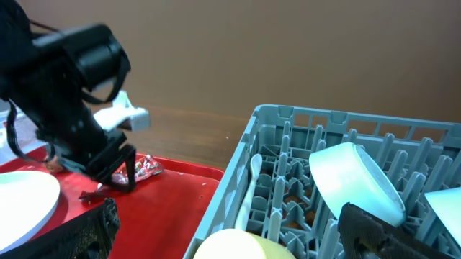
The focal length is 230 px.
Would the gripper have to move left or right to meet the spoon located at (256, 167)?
Right.

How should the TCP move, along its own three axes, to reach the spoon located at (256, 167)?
Right: 0.042 m; down: 0.138 m; forward: 0.240 m.

